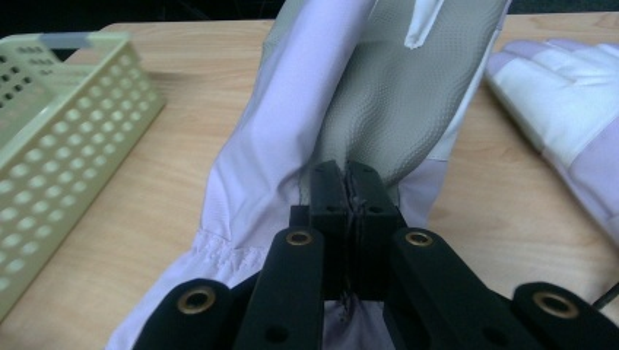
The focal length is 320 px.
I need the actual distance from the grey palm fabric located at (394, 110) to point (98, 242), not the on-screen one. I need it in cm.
27.5
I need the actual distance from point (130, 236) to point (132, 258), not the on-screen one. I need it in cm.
2.2
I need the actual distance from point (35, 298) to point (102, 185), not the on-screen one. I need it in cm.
10.5
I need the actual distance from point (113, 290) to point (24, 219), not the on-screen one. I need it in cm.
9.1
